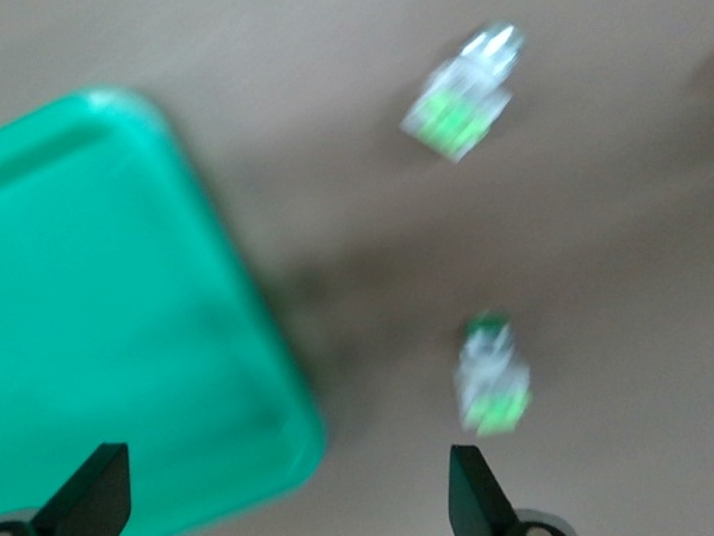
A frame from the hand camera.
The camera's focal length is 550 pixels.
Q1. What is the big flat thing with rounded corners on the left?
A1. A green tray

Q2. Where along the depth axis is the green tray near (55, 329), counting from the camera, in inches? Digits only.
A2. 13.1

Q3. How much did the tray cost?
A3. I can't tell the tray's price from a photo.

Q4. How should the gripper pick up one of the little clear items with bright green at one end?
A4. Gently, by its sides

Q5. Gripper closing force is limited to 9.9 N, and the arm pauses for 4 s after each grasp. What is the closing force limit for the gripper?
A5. The gripper's closing force is limited to 9.9 N.

